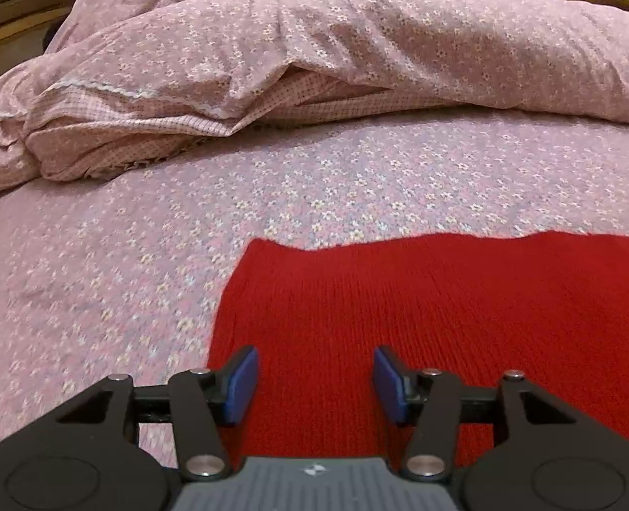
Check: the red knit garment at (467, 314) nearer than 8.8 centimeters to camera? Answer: No.
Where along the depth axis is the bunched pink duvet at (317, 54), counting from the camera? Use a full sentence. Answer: The bunched pink duvet at (317, 54) appears at a camera distance of 37.1 centimeters.
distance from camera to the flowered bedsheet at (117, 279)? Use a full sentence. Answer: The camera is separated from the flowered bedsheet at (117, 279) by 28.4 centimeters.
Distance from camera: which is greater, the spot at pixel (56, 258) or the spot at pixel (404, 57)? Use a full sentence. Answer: Of the spot at pixel (56, 258) and the spot at pixel (404, 57), the camera is farther from the spot at pixel (404, 57).
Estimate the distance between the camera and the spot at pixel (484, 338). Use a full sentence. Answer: The camera sees the spot at pixel (484, 338) at a depth of 16.6 centimeters.
